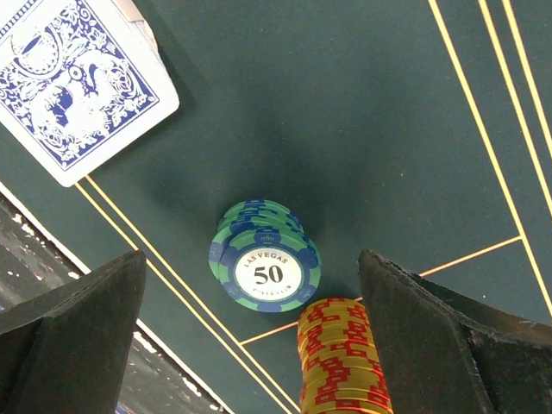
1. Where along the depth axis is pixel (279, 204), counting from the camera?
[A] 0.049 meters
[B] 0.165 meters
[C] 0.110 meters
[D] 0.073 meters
B
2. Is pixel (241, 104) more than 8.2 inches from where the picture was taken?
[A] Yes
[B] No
B
